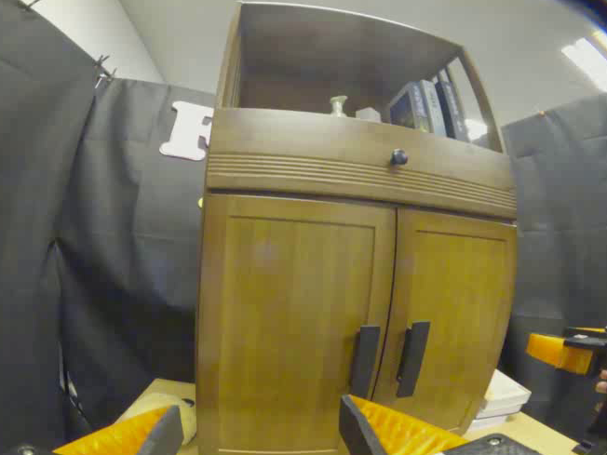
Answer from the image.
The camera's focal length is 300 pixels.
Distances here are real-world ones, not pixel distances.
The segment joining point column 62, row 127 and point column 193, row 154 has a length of 20 inches.
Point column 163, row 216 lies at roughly 35 inches from the camera.
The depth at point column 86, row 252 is 29 inches.
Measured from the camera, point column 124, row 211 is 33 inches away.
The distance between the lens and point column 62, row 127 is 28 inches.
